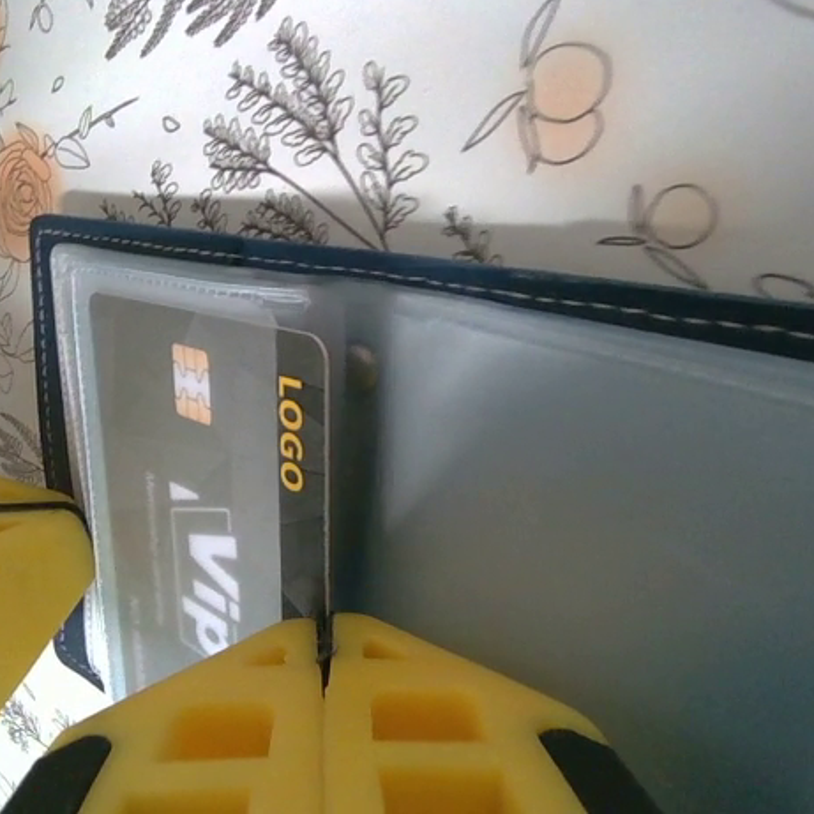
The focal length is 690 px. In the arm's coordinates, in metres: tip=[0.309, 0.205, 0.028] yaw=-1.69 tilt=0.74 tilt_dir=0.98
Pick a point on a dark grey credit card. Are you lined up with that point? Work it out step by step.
Dark grey credit card: pixel (195, 479)
Spot straight below the gripper: (374, 619)
Error right in the picture ≈ -0.025 m
Error up in the picture ≈ 0.020 m
Picture right, in the arm's axes = (cos(yaw), sin(yaw)) = (cos(-1.69), sin(-1.69)) = (-0.119, -0.993)
Picture up, in the arm's axes = (-sin(yaw), cos(yaw)) = (0.993, -0.119)
Move = error right × picture right + error up × picture up = -0.025 × (-0.119, -0.993) + 0.020 × (0.993, -0.119) = (0.023, 0.022) m
Target = tip + move = (0.309, 0.205) + (0.023, 0.022) = (0.332, 0.227) m
Distance to move = √(0.023² + 0.022²) = 0.032 m
Lined up (within 0.02 m)? 0.032 ≥ 0.02, so no
